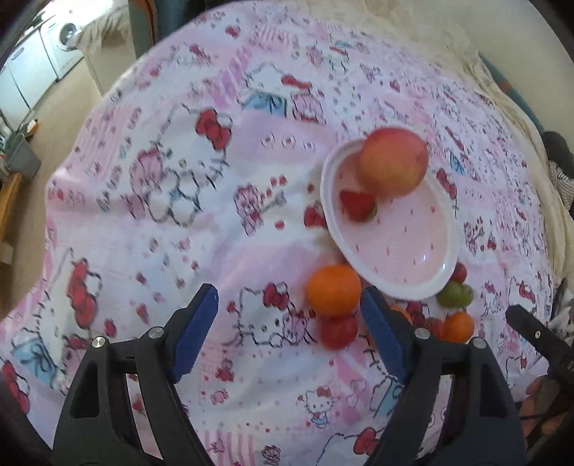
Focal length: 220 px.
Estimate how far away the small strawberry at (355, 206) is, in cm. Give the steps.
Actual size ~ 3.1 cm
Endpoints: (354, 221), (358, 191)
Size in the image = sqrt((358 - 354)**2 + (221 - 191)**2) = 30 px
Depth = focal length * actual size / size in the image = 220 * 3.1 / 30 = 22.7 cm
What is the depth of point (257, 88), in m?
0.238
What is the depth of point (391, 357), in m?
0.066
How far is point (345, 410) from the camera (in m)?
0.131
